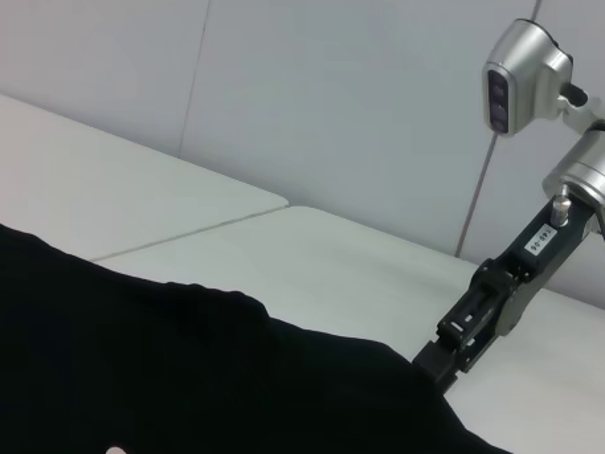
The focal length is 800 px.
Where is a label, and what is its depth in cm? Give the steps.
Location: (539, 241)
Edges: (529, 252), (551, 227)
Apparent size = sqrt((551 - 529)**2 + (252 - 227)**2) = 33 px
Actual size ~ 2.3 cm
Depth = focal length * actual size / apparent size = 800 * 2.3 / 33 = 55.8 cm
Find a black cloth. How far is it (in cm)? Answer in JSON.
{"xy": [15, 360], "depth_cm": 44.3}
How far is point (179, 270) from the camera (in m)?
0.645
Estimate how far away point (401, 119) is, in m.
0.894
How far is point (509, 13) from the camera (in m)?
0.834
